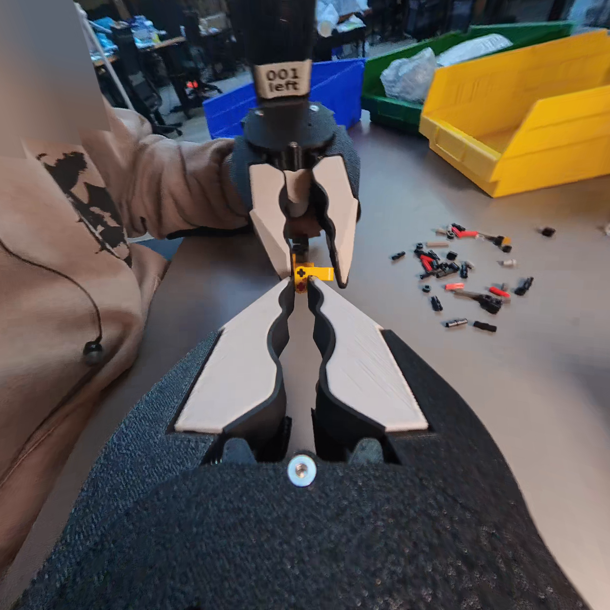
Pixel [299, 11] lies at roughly 14 cm from the camera.
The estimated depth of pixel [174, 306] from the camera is 29 cm.
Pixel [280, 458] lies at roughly 17 cm from the camera.
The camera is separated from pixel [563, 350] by 19 cm.
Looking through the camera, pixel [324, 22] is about 188 cm away.
